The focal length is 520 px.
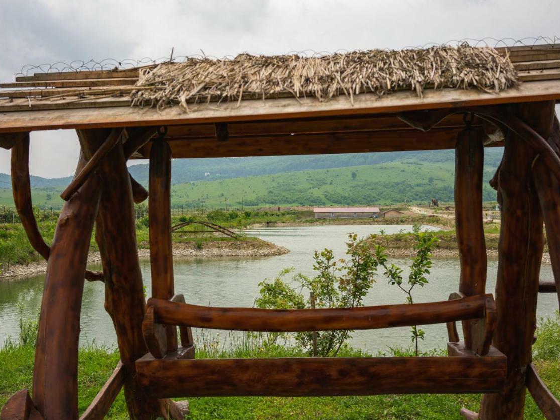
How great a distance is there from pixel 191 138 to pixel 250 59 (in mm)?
1285

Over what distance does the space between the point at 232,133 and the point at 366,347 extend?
4.74m

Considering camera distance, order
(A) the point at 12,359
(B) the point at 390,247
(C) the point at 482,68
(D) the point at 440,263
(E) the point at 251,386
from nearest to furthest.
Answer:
(C) the point at 482,68, (E) the point at 251,386, (A) the point at 12,359, (D) the point at 440,263, (B) the point at 390,247

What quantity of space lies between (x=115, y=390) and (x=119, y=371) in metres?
0.18

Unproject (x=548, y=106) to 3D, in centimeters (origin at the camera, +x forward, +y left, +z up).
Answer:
(312, -163, 63)

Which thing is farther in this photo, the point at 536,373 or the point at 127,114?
the point at 536,373

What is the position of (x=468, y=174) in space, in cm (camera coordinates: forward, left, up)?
(387, -142, 26)

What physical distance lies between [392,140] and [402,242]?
17420 millimetres

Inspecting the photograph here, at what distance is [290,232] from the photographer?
1308 inches

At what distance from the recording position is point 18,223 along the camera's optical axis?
91.1ft

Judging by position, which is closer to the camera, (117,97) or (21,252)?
(117,97)

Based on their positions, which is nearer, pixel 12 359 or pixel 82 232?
pixel 82 232

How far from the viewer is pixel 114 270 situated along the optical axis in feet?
12.1

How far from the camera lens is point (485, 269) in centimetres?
396

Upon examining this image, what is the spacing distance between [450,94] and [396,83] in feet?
0.93

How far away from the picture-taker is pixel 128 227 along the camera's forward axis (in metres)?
3.66

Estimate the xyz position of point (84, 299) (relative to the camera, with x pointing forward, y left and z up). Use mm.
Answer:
(12515, 4734, -2159)

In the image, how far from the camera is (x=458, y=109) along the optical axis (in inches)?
125

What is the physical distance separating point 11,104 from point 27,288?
13.7 m

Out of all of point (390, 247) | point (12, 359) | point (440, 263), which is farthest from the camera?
point (390, 247)

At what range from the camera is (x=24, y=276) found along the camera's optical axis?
1740 cm

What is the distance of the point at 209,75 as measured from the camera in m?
3.08

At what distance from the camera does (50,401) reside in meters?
2.63
